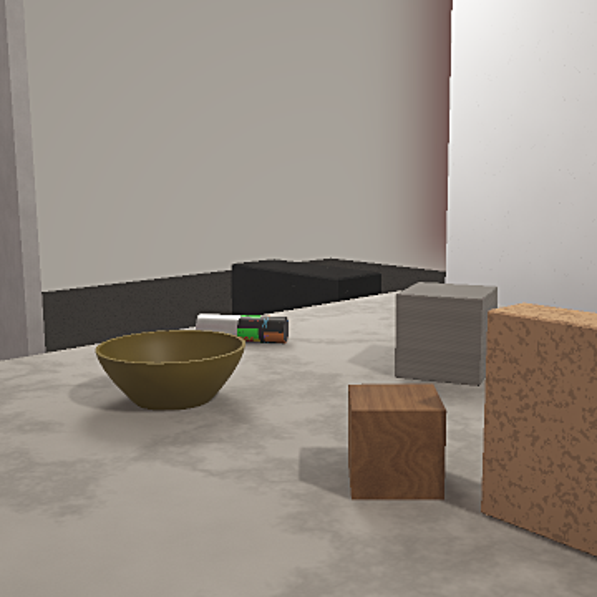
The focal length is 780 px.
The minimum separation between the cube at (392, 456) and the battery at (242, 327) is 244 millimetres.
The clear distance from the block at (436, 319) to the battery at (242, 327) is 106 millimetres.
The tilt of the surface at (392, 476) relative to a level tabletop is 90 deg.
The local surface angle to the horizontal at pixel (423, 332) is 90 deg.
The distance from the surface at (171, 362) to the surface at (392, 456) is 214 millimetres.
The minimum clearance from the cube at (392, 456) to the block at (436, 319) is 138 millimetres.
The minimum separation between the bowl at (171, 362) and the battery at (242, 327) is 103 millimetres.
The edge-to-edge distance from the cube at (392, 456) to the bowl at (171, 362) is 102 millimetres.
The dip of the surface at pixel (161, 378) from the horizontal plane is 63 deg.
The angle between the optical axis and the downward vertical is 80 deg.
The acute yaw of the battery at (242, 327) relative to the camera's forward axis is 78 deg.
